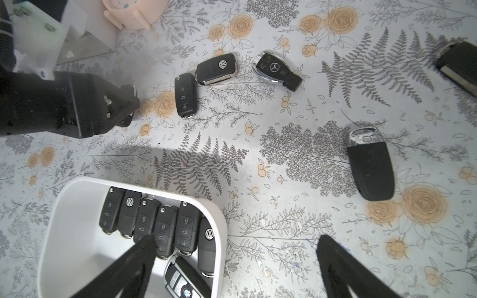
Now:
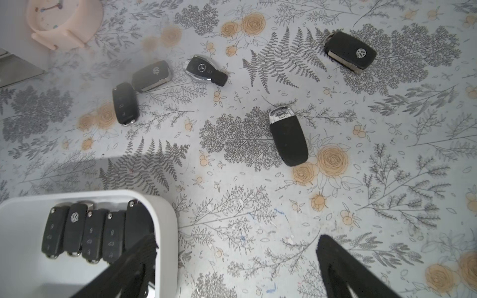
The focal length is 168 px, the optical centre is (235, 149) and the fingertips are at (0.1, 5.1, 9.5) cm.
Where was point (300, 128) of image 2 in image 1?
[389, 158]
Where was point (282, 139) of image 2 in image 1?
[364, 167]
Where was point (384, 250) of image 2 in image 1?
out of view
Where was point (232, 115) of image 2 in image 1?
[301, 126]
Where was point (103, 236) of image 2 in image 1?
[154, 227]
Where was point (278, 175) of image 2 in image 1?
[349, 206]
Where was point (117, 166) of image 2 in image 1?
[171, 158]
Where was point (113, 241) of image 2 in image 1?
[163, 235]
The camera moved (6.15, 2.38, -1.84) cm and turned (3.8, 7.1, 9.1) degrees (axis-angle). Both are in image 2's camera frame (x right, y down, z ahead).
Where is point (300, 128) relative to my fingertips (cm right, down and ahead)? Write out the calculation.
Match in image 1: (389, 158)
Lens distortion: small
Without the rotation = (389, 158) rotated by (-3.8, -7.1, -9.1) degrees = (355, 147)
Shift in x = 355 - 300 = 55 px
Pixels from centre = 355 - 235 = 120 px
Depth = (focal length * move right - pixels from centre * move ahead) / shift = (168 * 6.15 - 120 * (-1.84)) / 55 = (1033.2 - (-220.8)) / 55 = 1254 / 55 = 22.8 cm
Right of the camera: about 8.7 cm
Down from the camera: about -2.7 cm
From the fingertips = (right, down, depth) - fingertips = (8.7, -2.7, 22.8) - (0.1, 5.1, 9.5) = (8.6, -7.8, 13.3) cm
Would the fingertips close on that exact spot? no
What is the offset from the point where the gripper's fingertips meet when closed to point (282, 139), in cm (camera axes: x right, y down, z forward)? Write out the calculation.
Match in image 1: (364, 167)
Lens distortion: small
Without the rotation = (364, 167) rotated by (-3.8, -7.1, -9.1) degrees = (336, 159)
Shift in x = 336 - 282 = 54 px
Pixels from centre = 336 - 235 = 101 px
Depth = (focal length * move right - pixels from centre * move ahead) / shift = (168 * 6.15 - 101 * (-1.84)) / 54 = (1033.2 - (-185.84)) / 54 = 1219.04 / 54 = 22.6 cm
Right of the camera = (x - centre x) * depth / focal length = (282 - 235) * 22.6 / 168 = 6.3 cm
Down from the camera = (y - centre y) * depth / focal length = (139 - 149) * 22.6 / 168 = -1.3 cm
From the fingertips = (right, down, depth) - fingertips = (6.3, -1.3, 22.6) - (0.1, 5.1, 9.5) = (6.2, -6.4, 13.1) cm
Would the fingertips close on that exact spot? no
